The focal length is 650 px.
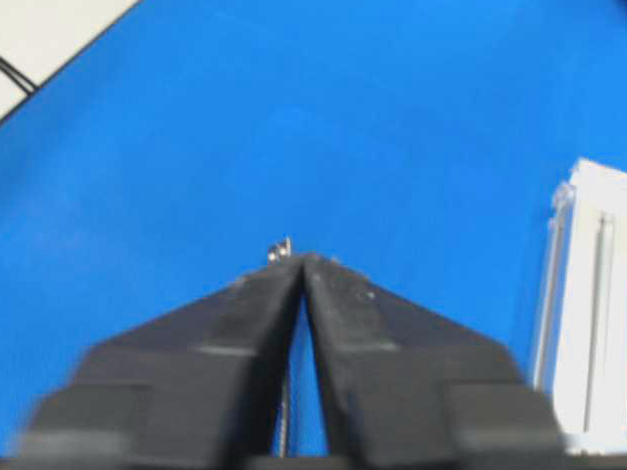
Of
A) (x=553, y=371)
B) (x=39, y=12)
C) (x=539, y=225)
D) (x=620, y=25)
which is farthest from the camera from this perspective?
(x=620, y=25)

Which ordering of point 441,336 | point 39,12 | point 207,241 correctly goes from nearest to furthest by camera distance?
point 441,336
point 207,241
point 39,12

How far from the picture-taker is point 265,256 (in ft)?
0.93

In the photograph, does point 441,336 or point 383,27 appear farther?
point 383,27

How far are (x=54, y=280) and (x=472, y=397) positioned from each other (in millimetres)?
225

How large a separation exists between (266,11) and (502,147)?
0.541ft

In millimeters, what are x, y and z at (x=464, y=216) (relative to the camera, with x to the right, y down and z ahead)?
(74, -9, 320)

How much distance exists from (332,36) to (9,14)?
182 mm

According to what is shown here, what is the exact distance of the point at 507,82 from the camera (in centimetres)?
39.8

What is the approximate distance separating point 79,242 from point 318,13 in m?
0.22

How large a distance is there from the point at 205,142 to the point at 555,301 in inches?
7.01

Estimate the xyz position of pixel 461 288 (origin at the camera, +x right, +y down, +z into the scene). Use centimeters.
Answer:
(6.6, 2.4, 29.2)

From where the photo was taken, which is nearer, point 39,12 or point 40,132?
point 40,132

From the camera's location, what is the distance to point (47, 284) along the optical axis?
10.15 inches

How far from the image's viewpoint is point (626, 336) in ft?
0.85

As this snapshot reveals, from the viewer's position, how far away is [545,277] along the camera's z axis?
0.30m

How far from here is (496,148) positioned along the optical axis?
1.172ft

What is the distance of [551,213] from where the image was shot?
1.090 ft

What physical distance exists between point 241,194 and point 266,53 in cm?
11.0

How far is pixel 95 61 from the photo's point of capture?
0.34m

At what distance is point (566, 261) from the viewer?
282mm

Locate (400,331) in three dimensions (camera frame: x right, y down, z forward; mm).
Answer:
(11, 13, 86)

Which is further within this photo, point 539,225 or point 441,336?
point 539,225
